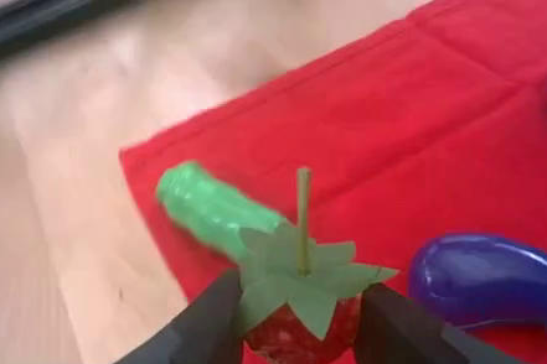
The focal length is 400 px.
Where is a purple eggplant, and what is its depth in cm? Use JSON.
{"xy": [502, 284], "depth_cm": 14.9}
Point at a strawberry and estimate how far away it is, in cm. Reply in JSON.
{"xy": [298, 315], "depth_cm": 8.7}
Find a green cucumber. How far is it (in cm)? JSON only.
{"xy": [207, 209], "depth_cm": 18.9}
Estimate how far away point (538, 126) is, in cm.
21.8
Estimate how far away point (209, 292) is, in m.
0.085
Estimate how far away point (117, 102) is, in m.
0.294
